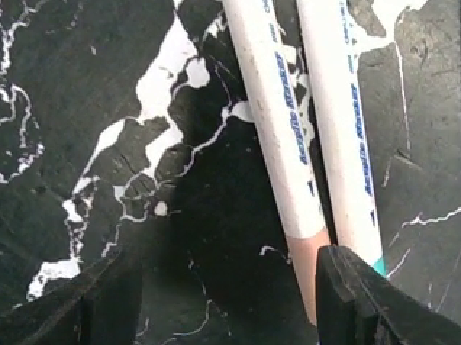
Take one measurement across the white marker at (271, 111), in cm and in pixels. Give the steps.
Physical size ≈ 1.2 cm
Endpoints: (253, 116), (295, 106)
Apparent size = √((295 − 253)² + (116 − 106)²) = 43 px
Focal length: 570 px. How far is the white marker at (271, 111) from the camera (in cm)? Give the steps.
Depth = focal length × physical size ÷ apparent size = 570 × 1.2 ÷ 43 = 15.9 cm
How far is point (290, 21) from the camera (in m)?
0.159
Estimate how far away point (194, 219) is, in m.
0.178
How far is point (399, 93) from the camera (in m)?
0.163
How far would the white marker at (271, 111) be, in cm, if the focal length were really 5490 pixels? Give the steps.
Depth = focal length × physical size ÷ apparent size = 5490 × 1.2 ÷ 43 = 153.2 cm
